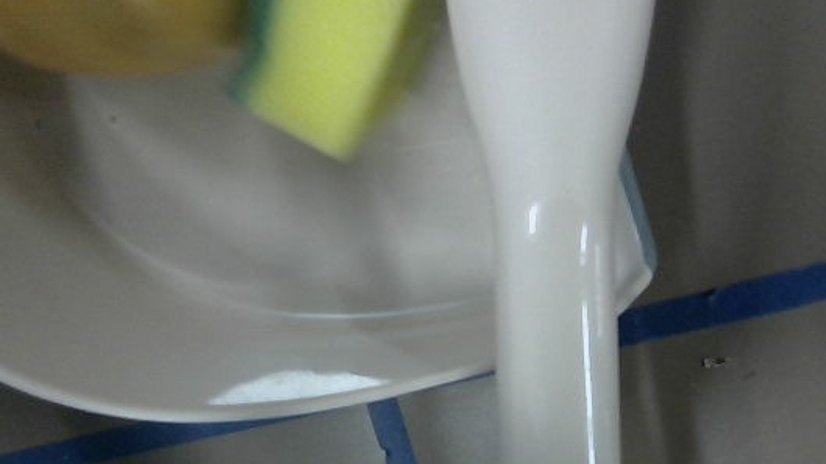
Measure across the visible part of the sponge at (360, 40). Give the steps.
Actual span ≈ 4.0 cm
Edges: (251, 22), (425, 52)
Apparent span = sqrt((425 - 251)^2 + (52 - 22)^2) = 177 px
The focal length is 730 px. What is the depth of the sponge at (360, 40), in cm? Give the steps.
Distance from the camera = focal length * actual span / apparent span = 730 * 4.0 / 177 = 16.5 cm
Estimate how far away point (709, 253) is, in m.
0.188
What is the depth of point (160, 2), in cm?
15.9
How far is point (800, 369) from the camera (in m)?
0.191
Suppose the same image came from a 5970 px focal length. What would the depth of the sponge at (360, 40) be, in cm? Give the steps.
Distance from the camera = focal length * actual span / apparent span = 5970 * 4.0 / 177 = 134.9 cm
